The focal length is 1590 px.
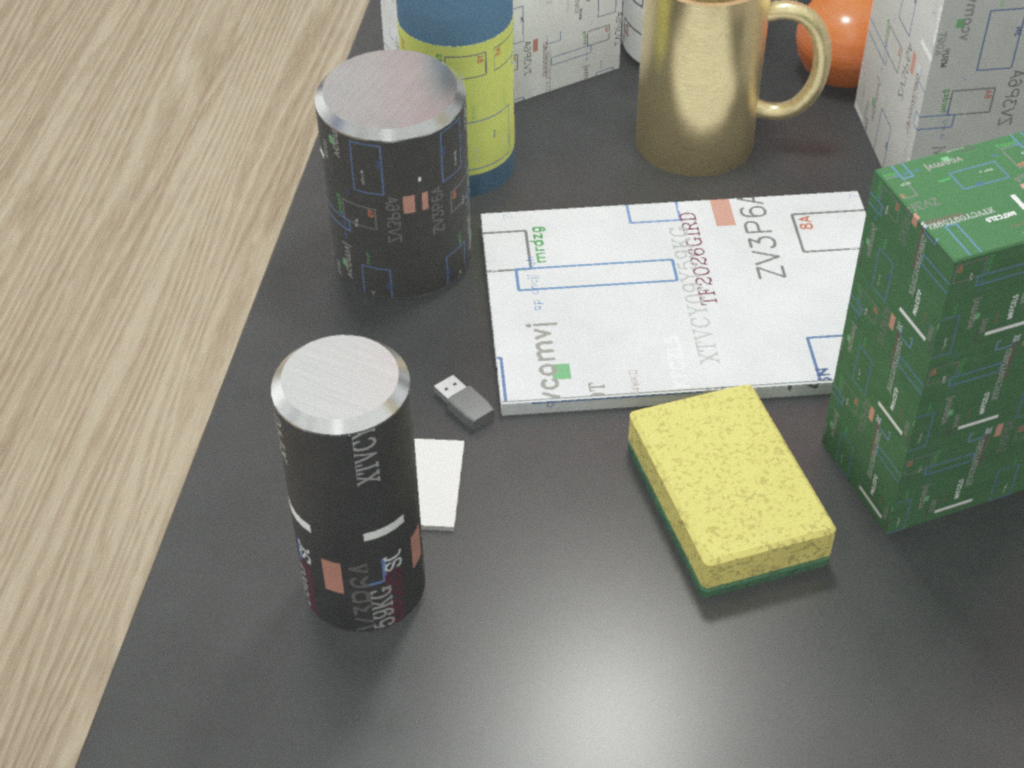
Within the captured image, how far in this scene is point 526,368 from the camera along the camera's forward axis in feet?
2.578

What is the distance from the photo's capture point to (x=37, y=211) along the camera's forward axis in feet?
6.856

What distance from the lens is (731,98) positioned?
2.853ft

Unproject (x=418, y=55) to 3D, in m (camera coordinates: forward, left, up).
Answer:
(0.798, 0.047, 0.164)

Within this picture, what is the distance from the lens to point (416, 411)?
0.779 meters

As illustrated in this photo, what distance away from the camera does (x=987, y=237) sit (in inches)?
24.14

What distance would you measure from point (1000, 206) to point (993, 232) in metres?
0.017

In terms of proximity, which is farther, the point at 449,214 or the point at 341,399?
the point at 449,214

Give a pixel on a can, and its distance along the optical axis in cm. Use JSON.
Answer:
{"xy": [396, 172], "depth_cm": 77.0}

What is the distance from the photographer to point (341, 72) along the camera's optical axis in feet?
2.587

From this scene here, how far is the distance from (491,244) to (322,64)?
1.540 m

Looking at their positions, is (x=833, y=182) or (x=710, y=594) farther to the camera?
(x=833, y=182)

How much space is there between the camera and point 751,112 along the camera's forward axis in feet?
2.923

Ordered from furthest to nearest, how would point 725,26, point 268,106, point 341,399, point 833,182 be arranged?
1. point 268,106
2. point 833,182
3. point 725,26
4. point 341,399

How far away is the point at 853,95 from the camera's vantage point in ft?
3.141

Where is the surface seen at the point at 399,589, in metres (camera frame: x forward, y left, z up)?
(0.671, 0.047, -0.087)

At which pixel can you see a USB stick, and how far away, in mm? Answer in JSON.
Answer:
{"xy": [465, 402], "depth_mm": 771}

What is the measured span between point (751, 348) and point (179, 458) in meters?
1.111

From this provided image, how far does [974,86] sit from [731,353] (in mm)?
195
